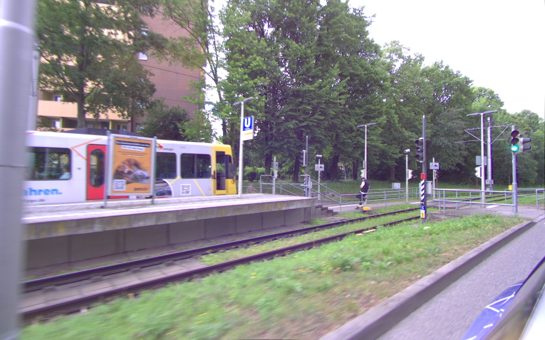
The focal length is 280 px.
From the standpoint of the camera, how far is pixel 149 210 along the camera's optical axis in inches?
293

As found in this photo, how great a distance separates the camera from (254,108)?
64.4 ft

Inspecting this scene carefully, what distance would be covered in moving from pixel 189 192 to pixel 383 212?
9.34m

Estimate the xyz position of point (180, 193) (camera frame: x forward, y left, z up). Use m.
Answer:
(12.67, 3.96, -1.15)

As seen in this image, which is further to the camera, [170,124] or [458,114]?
[458,114]

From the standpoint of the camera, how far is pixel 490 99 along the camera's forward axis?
55948 millimetres

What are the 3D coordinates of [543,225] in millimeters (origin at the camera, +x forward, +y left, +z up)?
(8061, -7855, -1607)

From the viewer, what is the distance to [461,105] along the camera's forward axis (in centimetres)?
3793

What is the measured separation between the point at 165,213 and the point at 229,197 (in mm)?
4024

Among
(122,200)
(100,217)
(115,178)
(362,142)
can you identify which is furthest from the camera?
(362,142)

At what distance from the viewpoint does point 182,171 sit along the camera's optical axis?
41.8ft

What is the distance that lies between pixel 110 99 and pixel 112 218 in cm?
1661

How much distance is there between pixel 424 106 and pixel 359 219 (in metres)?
30.4

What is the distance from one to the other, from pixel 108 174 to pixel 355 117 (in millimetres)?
23388

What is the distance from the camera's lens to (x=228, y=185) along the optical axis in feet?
46.6

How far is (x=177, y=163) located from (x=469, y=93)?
45.9 metres

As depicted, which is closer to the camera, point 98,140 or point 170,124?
point 98,140

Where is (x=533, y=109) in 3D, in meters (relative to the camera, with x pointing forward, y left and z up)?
(70.42, -66.24, 13.74)

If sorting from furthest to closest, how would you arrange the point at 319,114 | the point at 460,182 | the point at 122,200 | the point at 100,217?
the point at 460,182 → the point at 319,114 → the point at 122,200 → the point at 100,217

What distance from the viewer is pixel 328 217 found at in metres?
12.6

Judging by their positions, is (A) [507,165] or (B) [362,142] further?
(A) [507,165]

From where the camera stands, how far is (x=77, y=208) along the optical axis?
829 centimetres

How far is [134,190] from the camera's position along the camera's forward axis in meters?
9.15
